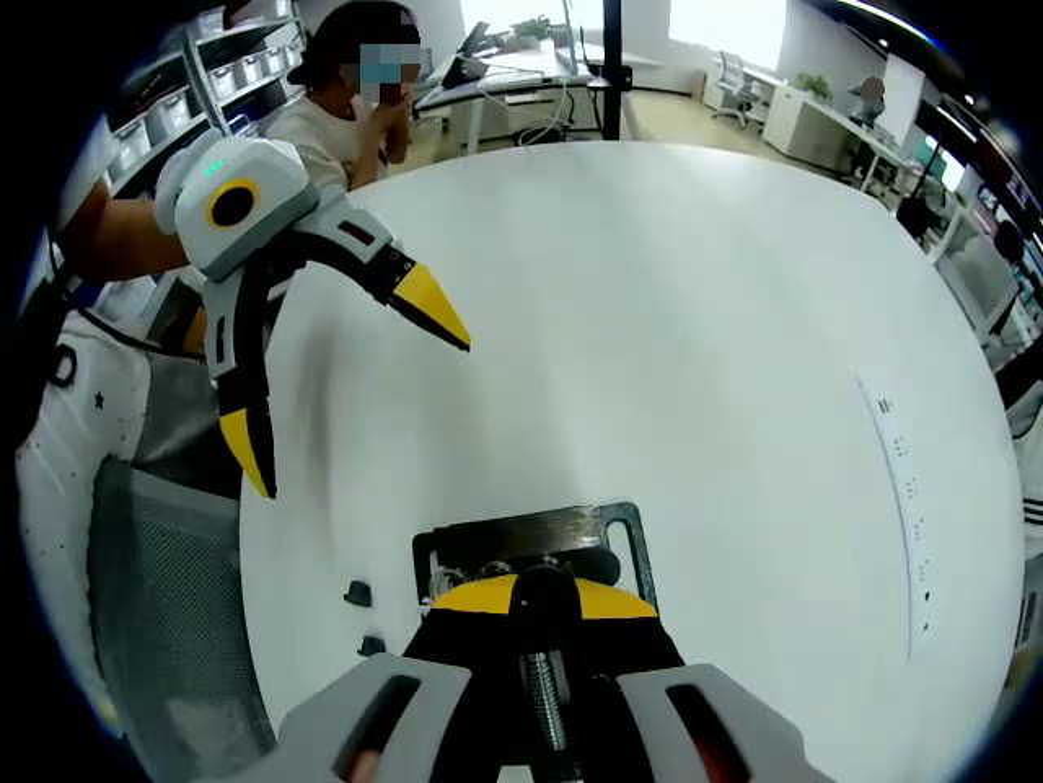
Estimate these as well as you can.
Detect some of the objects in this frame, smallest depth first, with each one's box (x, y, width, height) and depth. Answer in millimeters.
1. small black plastic part: [357, 635, 29, 22]; 162 mm
2. small black plastic part: [344, 581, 29, 27]; 176 mm
3. white desk: [241, 142, 782, 641]; 250 mm

